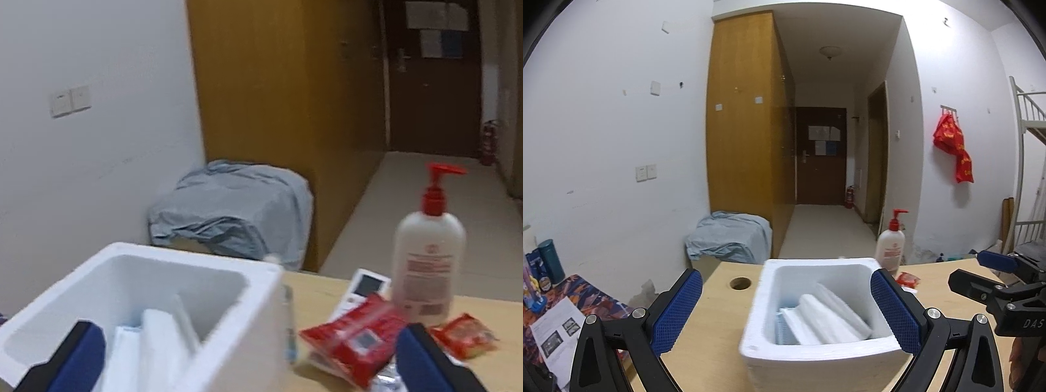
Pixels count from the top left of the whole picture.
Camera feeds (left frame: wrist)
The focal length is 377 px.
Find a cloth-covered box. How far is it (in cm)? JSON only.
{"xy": [233, 214], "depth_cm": 141.8}
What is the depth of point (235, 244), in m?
1.414
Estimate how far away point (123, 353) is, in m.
0.305
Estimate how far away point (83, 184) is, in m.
1.272
